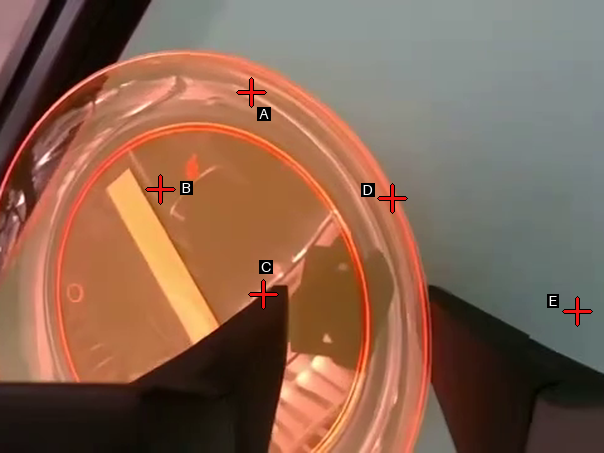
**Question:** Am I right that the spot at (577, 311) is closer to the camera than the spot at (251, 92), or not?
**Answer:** yep

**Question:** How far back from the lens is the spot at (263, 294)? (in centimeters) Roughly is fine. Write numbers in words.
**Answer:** ten centimetres

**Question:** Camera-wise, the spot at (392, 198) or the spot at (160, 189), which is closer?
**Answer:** the spot at (392, 198)

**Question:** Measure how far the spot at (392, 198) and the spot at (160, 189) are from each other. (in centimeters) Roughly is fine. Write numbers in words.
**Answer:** seven centimetres

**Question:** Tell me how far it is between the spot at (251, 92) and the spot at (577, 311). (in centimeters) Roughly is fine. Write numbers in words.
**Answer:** nine centimetres

